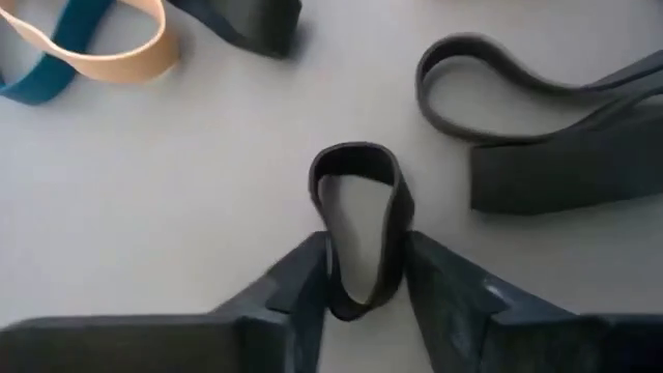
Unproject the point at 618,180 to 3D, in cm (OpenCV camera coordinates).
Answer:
(7.2, -0.2, 8.4)

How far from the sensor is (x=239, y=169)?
0.126 metres

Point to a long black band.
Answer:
[539,135]

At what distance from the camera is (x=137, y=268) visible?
5.16 inches

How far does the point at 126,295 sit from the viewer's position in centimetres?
13.1

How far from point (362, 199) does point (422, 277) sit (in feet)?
0.111

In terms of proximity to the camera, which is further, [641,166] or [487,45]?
[487,45]

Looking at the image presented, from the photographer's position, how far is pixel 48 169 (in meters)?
0.146

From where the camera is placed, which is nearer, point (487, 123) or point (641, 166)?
point (641, 166)

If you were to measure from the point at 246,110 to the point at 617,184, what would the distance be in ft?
0.387

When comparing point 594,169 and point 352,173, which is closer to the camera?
point 594,169

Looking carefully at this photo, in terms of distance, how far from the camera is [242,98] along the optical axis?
0.423ft

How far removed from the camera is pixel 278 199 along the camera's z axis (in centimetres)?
12.1

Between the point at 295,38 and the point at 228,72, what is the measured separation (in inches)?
1.16

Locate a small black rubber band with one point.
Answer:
(356,165)

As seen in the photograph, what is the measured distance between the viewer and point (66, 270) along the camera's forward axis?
5.44 inches

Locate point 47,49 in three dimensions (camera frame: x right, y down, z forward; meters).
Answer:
(-0.110, -0.054, 0.127)

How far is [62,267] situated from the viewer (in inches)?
5.47

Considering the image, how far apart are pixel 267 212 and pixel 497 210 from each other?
0.247 ft
